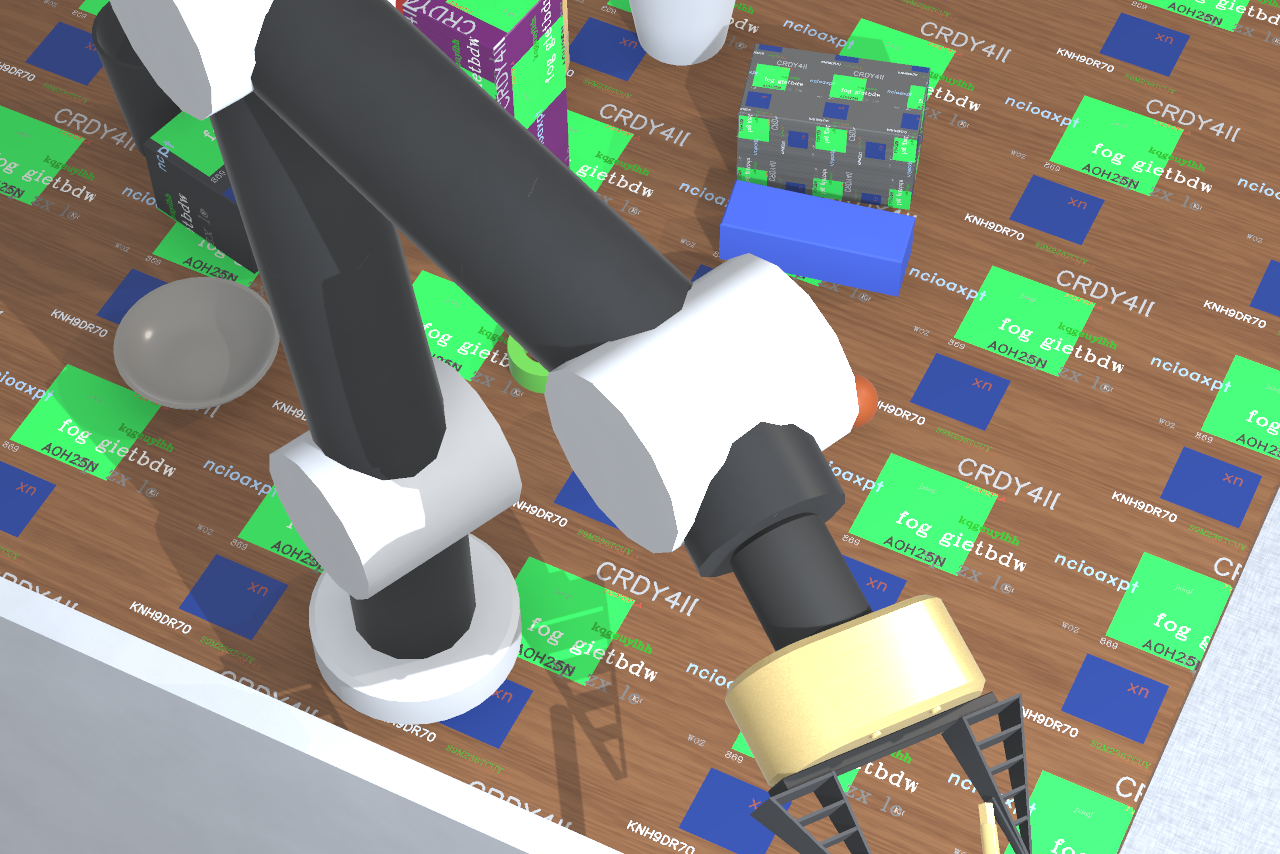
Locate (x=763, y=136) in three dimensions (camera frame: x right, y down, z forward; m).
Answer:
(0.083, -0.195, 1.855)

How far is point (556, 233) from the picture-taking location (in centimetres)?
123.9

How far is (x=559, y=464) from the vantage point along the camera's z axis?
1.766 meters

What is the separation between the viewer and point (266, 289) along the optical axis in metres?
1.434

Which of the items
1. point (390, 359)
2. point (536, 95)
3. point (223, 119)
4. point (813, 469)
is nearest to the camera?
point (813, 469)

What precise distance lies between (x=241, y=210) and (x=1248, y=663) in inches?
55.37

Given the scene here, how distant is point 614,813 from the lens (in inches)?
63.79

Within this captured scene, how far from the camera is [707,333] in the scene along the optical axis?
1218 mm

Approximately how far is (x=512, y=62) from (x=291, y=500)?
0.344 meters

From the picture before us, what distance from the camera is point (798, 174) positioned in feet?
6.166

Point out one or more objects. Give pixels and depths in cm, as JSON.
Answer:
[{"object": "block", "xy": [818, 237], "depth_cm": 182.5}]

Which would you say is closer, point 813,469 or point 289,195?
point 813,469

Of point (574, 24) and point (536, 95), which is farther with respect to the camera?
point (574, 24)

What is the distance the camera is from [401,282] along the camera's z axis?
1438 millimetres

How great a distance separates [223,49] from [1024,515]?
2.233 feet

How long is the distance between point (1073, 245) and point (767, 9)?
0.299m

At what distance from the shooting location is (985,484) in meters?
1.754

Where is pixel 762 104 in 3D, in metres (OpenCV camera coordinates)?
(0.082, -0.215, 1.845)
